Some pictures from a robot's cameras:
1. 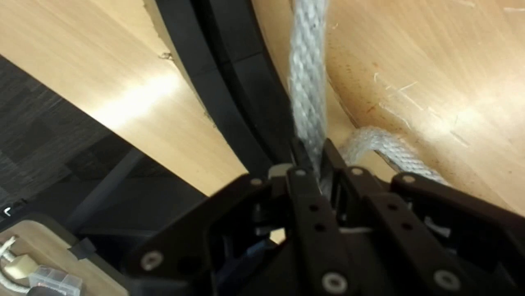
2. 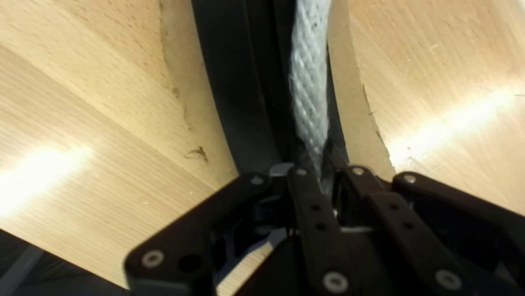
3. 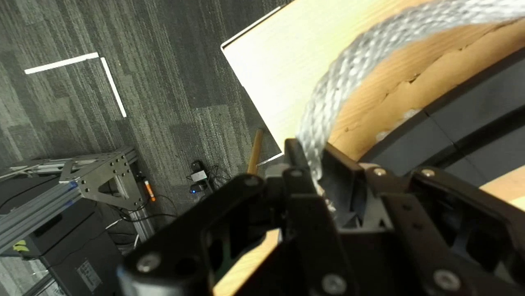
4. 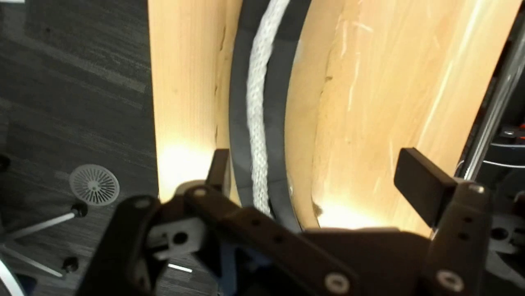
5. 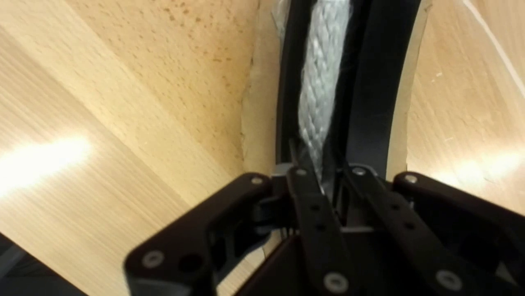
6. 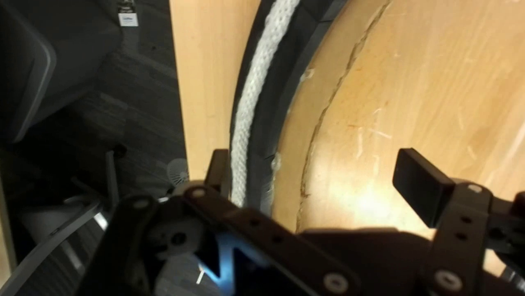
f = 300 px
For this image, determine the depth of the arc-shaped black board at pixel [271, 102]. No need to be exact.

The depth is 293 millimeters.

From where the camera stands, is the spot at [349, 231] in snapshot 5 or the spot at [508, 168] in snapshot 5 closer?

The spot at [349, 231] in snapshot 5 is nearer.

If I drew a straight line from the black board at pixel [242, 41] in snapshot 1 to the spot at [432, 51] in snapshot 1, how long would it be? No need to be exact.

They're about 175 millimeters apart.

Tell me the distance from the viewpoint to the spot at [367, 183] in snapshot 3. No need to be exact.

About 117 millimeters from the camera.

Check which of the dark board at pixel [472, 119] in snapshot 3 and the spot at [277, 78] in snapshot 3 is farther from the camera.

The spot at [277, 78] in snapshot 3 is further.

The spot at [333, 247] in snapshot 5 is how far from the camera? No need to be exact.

That's 77 millimeters.

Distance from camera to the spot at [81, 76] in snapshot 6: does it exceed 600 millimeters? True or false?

True.

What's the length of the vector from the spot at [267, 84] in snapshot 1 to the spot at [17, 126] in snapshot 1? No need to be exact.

About 1699 millimeters apart.

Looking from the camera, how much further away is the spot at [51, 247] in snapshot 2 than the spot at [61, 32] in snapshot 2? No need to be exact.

The gap is 52 millimeters.

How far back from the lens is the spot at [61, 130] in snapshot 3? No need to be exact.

Looks like 1640 millimeters.

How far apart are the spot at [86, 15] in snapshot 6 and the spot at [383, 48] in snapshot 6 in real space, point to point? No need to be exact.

That's roughly 1228 millimeters.

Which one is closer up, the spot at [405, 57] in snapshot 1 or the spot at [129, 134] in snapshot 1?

The spot at [405, 57] in snapshot 1 is closer to the camera.

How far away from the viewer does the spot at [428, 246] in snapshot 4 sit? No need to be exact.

Roughly 85 millimeters from the viewpoint.

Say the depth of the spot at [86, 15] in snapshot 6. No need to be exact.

Around 1153 millimeters.

